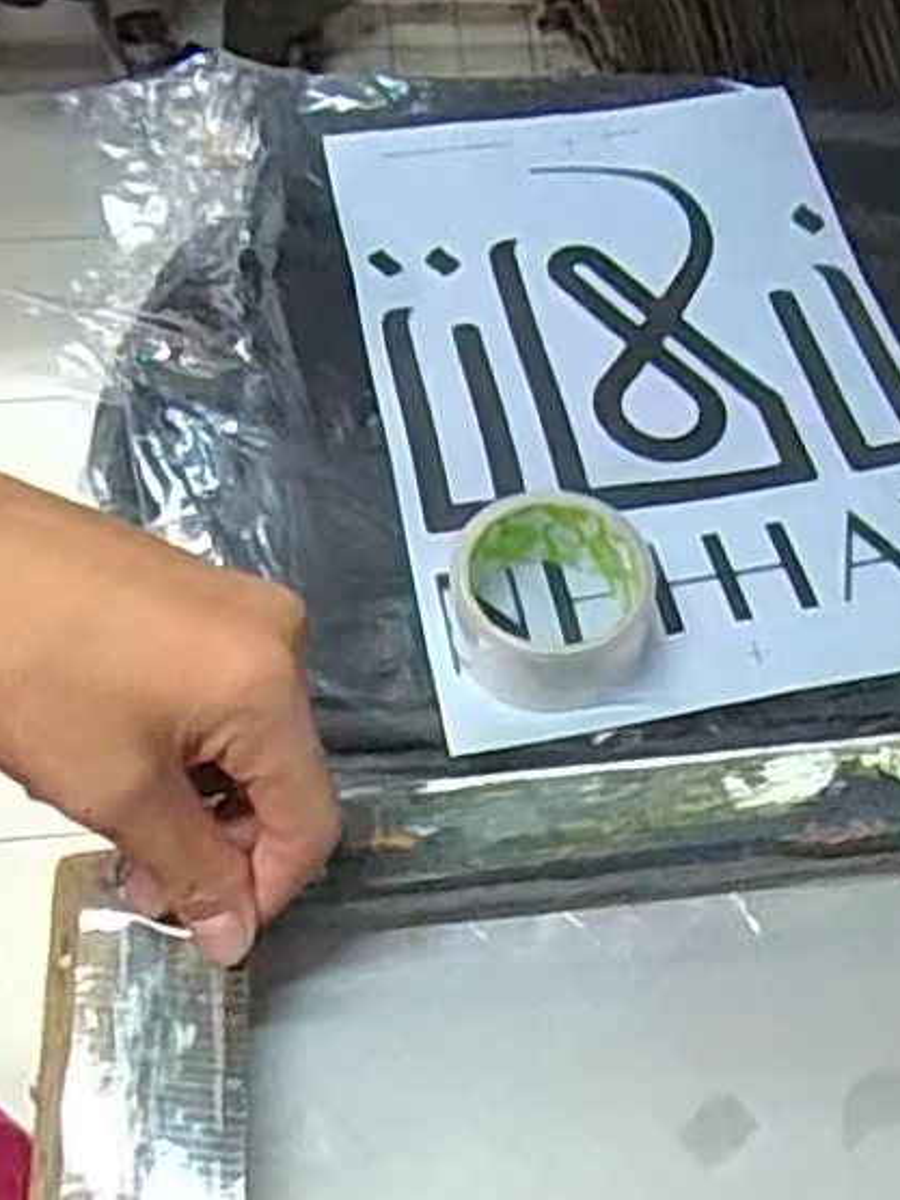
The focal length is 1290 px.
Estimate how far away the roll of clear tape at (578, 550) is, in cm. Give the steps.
Opposite edges: (550, 492), (550, 710)
Actual size ~ 10.2 cm
Size in pixels = 710 - 492 = 218 px
Depth = focal length * actual size / size in pixels = 1290 * 10.2 / 218 = 60.4 cm
